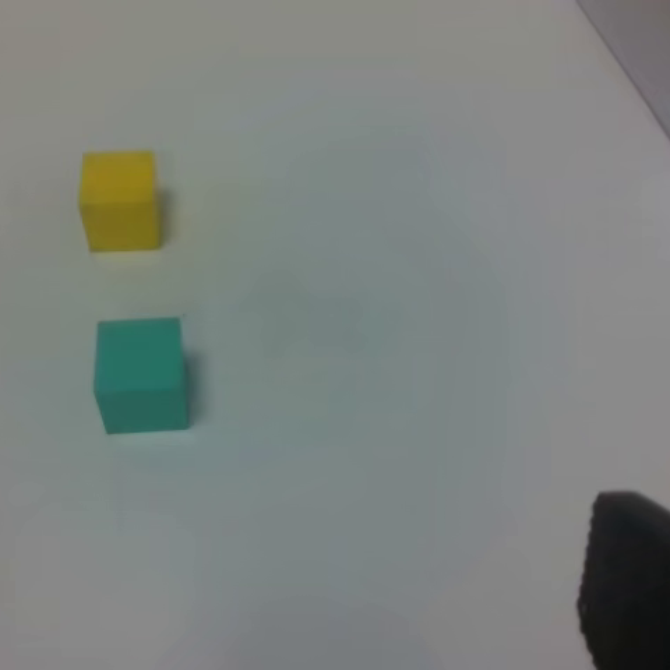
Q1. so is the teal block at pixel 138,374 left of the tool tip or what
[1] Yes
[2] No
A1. 1

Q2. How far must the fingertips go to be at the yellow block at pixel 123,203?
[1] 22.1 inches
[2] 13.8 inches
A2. 2

